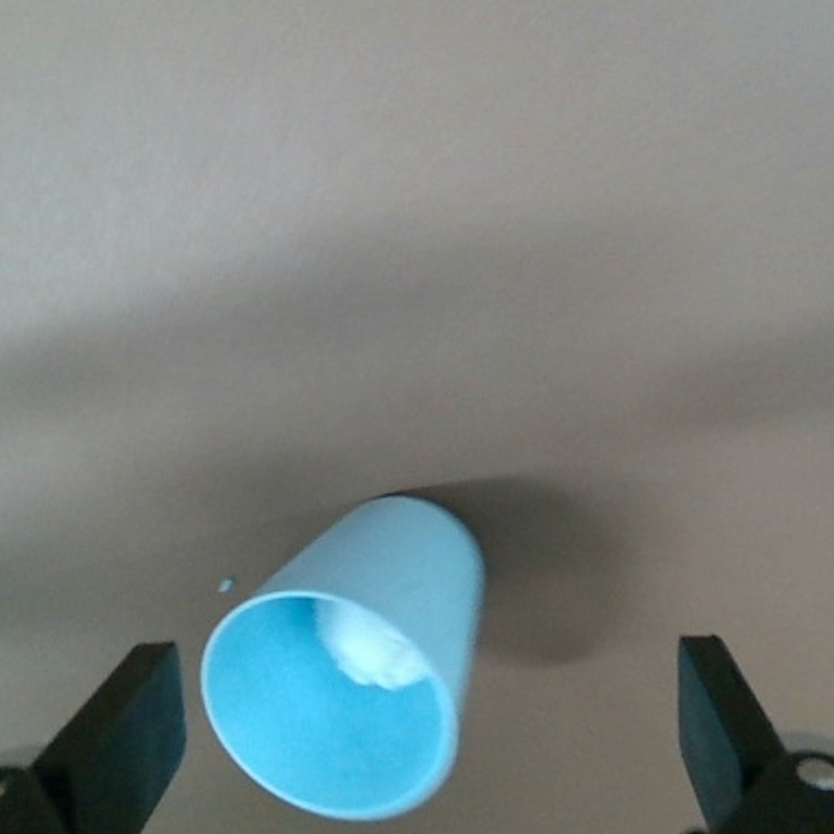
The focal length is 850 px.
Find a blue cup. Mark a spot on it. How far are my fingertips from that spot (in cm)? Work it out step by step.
Where the fingertips would meet: at (434, 649), depth ≈ 16.4 cm
Blue cup: at (337, 675), depth ≈ 27.6 cm
Forward = object depth - fingertip depth = 27.6 - 16.4 = 11.2 cm
Right of the fingertips ≈ -3.9 cm
Down from the fingertips ≈ 5.0 cm
Distance = √(forward² + right² + down²) = √(11.2² + (-3.9)² + 5.0²) = 12.9 cm
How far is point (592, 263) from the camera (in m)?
0.270
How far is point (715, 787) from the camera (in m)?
0.123
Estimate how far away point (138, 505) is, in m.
0.334
